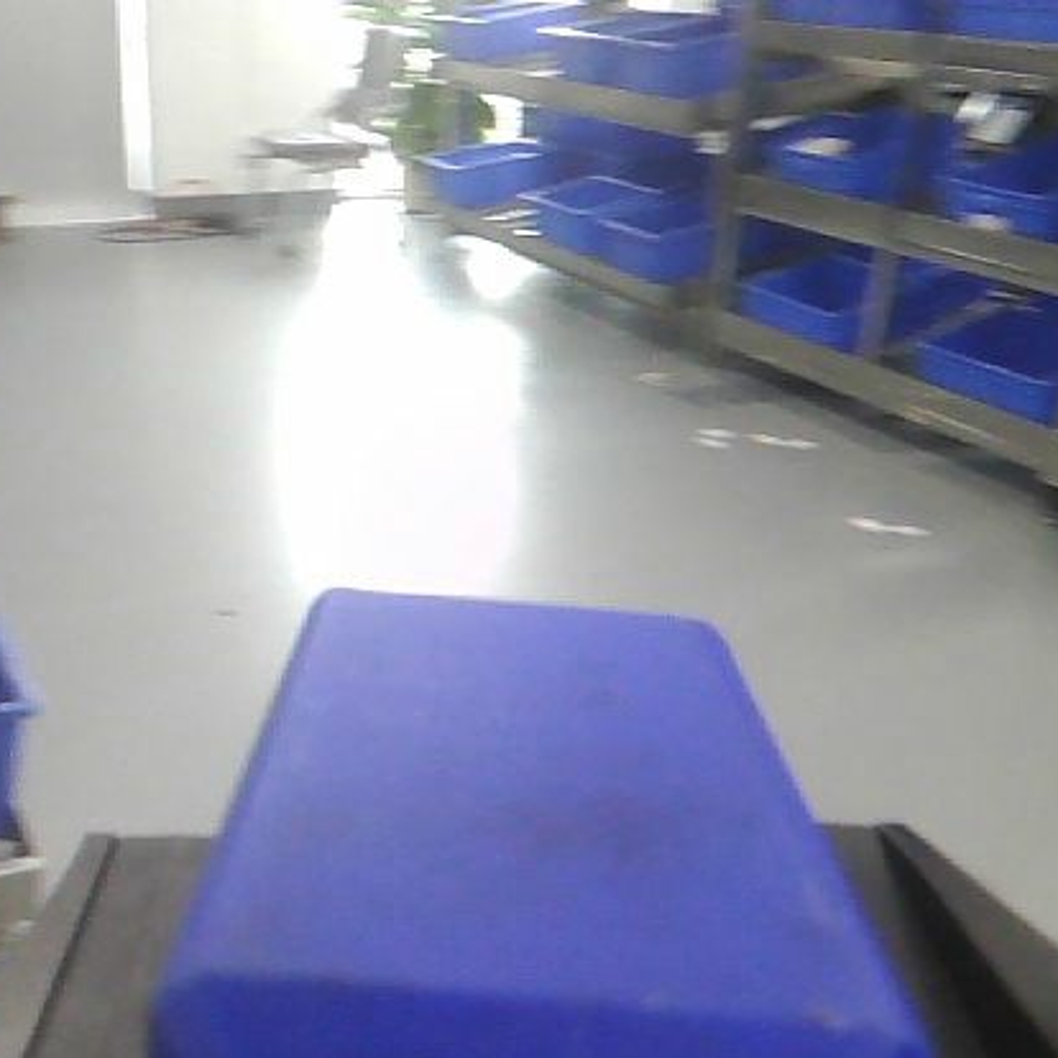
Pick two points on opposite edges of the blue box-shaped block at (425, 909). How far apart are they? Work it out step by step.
True size ≈ 4.2 cm
Edge pixels: (190, 909), (859, 909)
Size in pixels = 859 - 190 = 669 px
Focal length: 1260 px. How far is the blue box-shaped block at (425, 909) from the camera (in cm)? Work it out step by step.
Depth = focal length * true size / size in pixels = 1260 * 4.2 / 669 = 7.9 cm
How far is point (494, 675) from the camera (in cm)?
10.6
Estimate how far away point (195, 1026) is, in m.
0.07
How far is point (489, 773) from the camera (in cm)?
9.3
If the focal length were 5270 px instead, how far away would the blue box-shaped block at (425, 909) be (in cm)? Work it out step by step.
Depth = focal length * true size / size in pixels = 5270 * 4.2 / 669 = 33.1 cm
